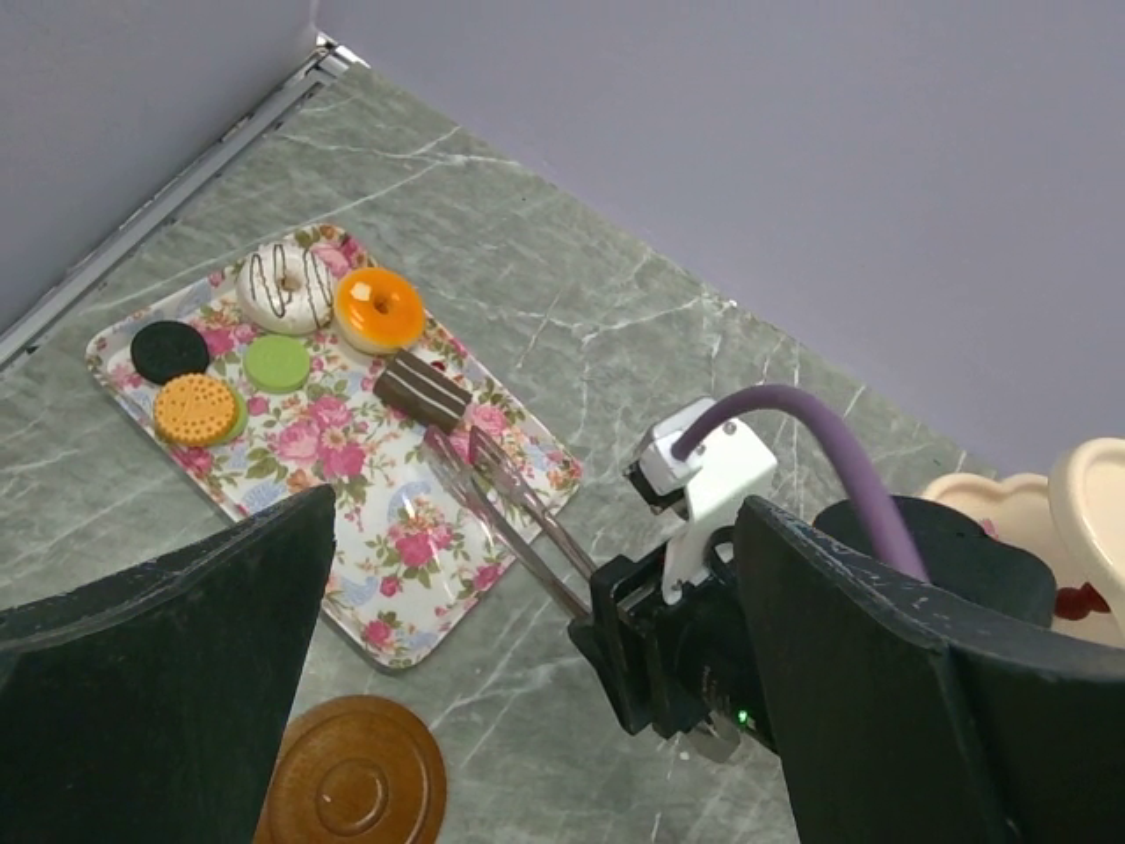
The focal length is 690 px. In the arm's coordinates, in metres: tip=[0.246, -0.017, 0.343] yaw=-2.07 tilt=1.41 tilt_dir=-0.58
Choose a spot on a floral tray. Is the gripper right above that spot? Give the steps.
Floral tray: at (419, 561)
Where the gripper would land: (317, 698)
Gap right in the image ≈ 0.051 m
Gap up in the image ≈ 0.092 m
Image right, in the arm's axes = (cos(yaw), sin(yaw)) = (cos(-2.07), sin(-2.07)) = (-0.479, -0.878)
Image up, in the arm's axes = (-sin(yaw), cos(yaw)) = (0.878, -0.479)
Move = gap right * image right + gap up * image up = 0.051 * (-0.479, -0.878) + 0.092 * (0.878, -0.479) = (0.056, -0.089) m
New position = tip + move = (0.246, -0.017) + (0.056, -0.089) = (0.302, -0.106) m
Length of the move = sqrt(0.056^2 + (-0.089)^2) = 0.105 m
Lined up (within 0.02 m)? 0.105 >= 0.02, so no
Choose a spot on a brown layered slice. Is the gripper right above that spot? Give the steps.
Brown layered slice: at (408, 385)
Where the gripper would land: (317, 698)
Gap right in the image ≈ 0.022 m
Gap up in the image ≈ 0.210 m
Image right, in the arm's axes = (cos(yaw), sin(yaw)) = (cos(-2.07), sin(-2.07)) = (-0.479, -0.878)
Image up, in the arm's axes = (-sin(yaw), cos(yaw)) = (0.878, -0.479)
Move = gap right * image right + gap up * image up = 0.022 * (-0.479, -0.878) + 0.210 * (0.878, -0.479) = (0.174, -0.120) m
New position = tip + move = (0.246, -0.017) + (0.174, -0.120) = (0.420, -0.137) m
Length of the move = sqrt(0.174^2 + (-0.120)^2) = 0.211 m
Lined up (within 0.02 m)? 0.211 >= 0.02, so no
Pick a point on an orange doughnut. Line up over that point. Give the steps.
Orange doughnut: at (380, 312)
Where the gripper would land: (317, 698)
Gap right in the image ≈ -0.006 m (as if seen from straight overhead; perspective puts the point's pixel right of the landing spot)
Gap up in the image ≈ 0.270 m
Image right, in the arm's axes = (cos(yaw), sin(yaw)) = (cos(-2.07), sin(-2.07)) = (-0.479, -0.878)
Image up, in the arm's axes = (-sin(yaw), cos(yaw)) = (0.878, -0.479)
Move = gap right * image right + gap up * image up = -0.006 * (-0.479, -0.878) + 0.270 * (0.878, -0.479) = (0.240, -0.124) m
New position = tip + move = (0.246, -0.017) + (0.240, -0.124) = (0.486, -0.141) m
Length of the move = sqrt(0.240^2 + (-0.124)^2) = 0.270 m
Already lined up (within 0.02 m)? 0.270 >= 0.02, so no
